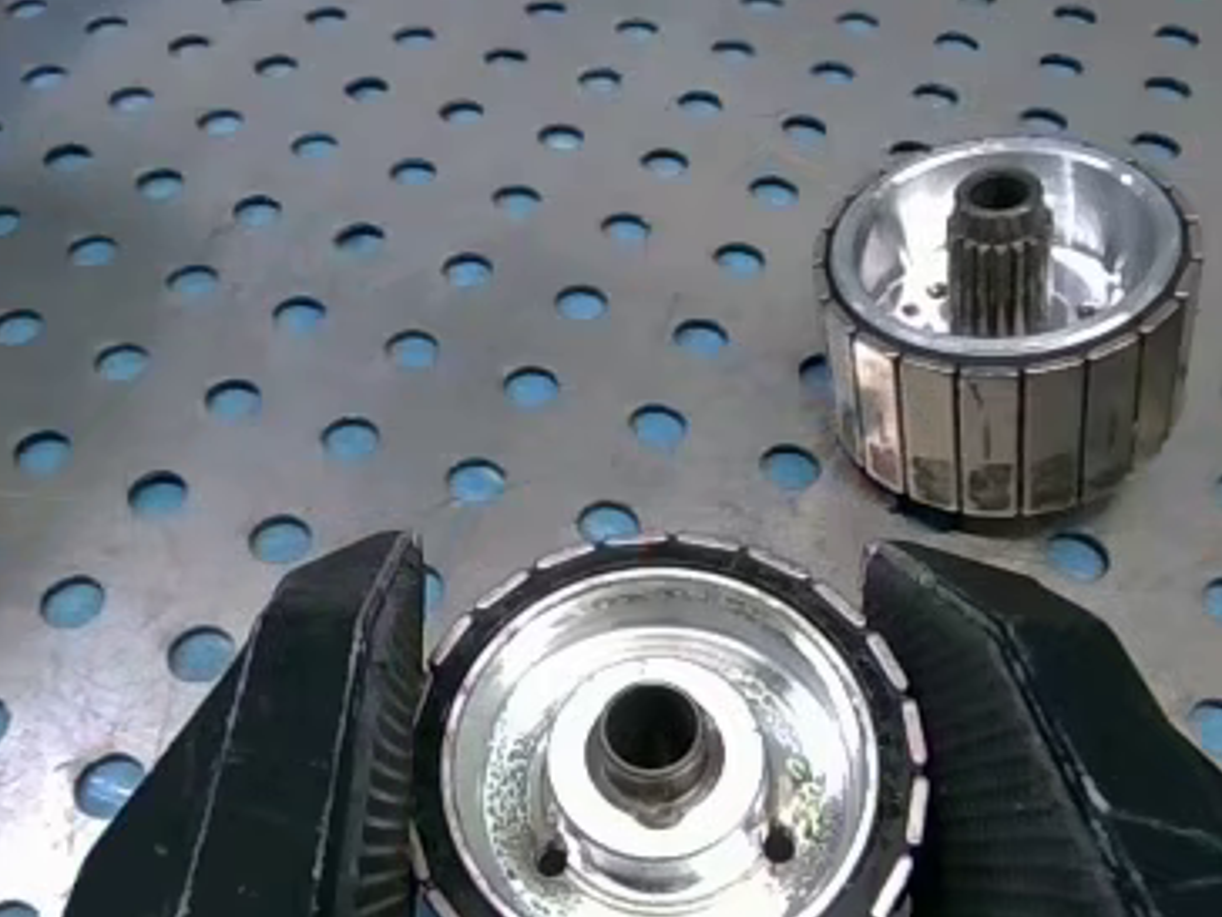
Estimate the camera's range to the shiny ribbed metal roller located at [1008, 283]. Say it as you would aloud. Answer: Five inches.
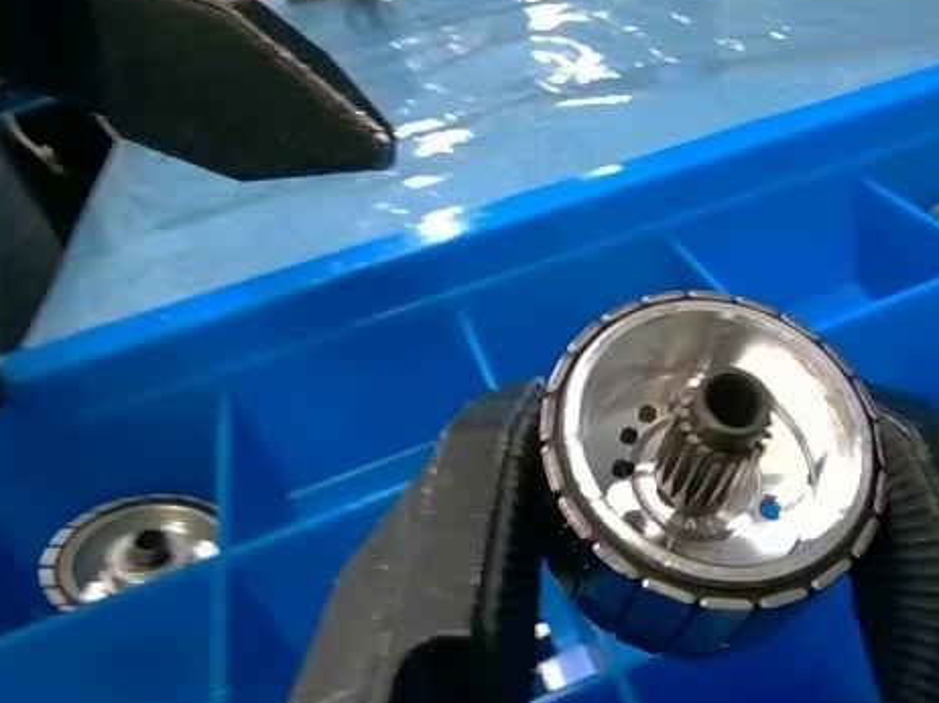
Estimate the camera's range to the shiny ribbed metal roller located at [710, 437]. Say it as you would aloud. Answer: Three inches.
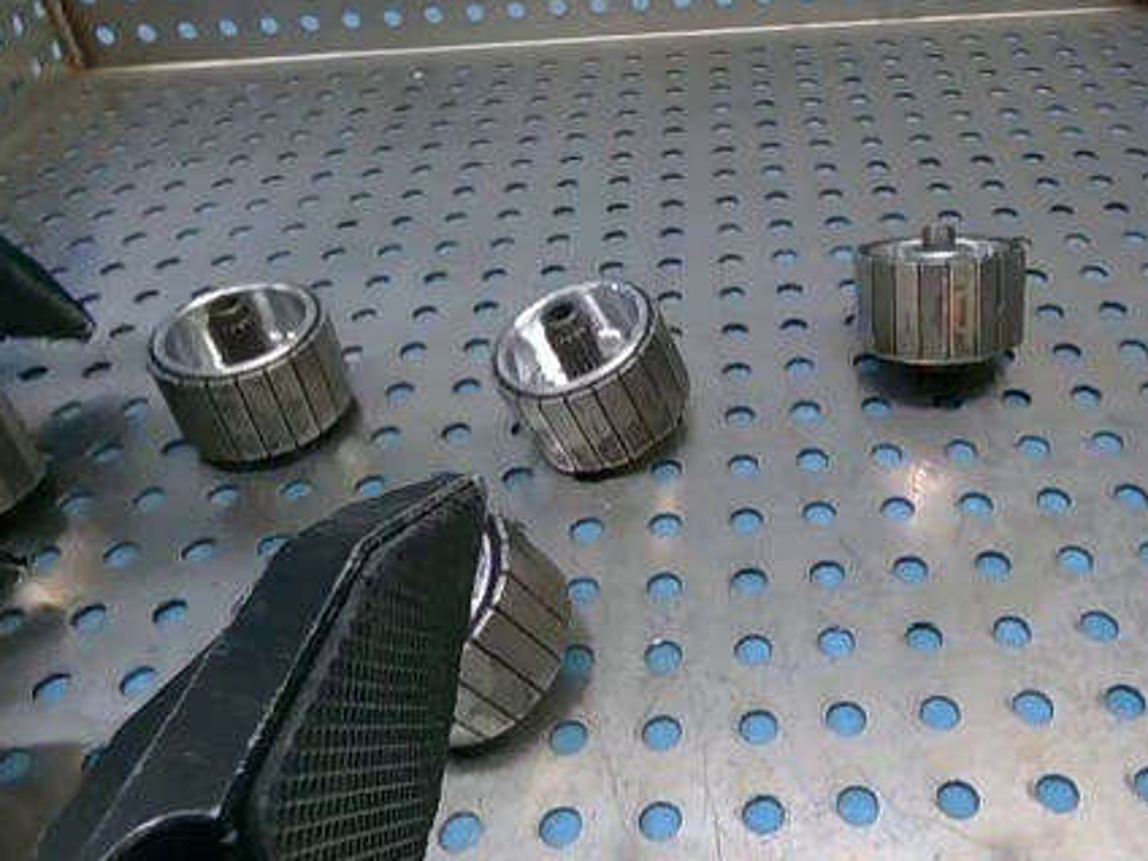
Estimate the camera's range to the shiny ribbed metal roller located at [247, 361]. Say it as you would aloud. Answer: Nine inches.
